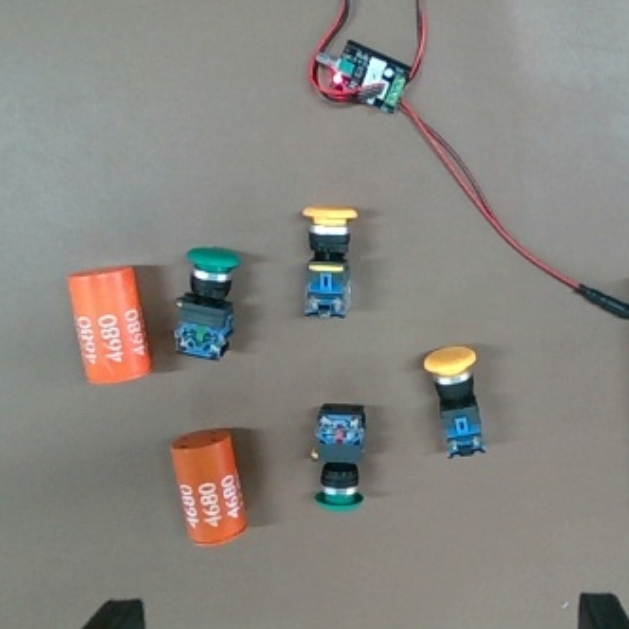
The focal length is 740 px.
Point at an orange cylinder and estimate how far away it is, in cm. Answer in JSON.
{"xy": [110, 326], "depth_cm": 52.7}
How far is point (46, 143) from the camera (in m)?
0.538
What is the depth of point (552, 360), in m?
0.570
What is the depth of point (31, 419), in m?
0.585
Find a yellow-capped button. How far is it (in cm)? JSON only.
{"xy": [451, 360], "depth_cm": 53.8}
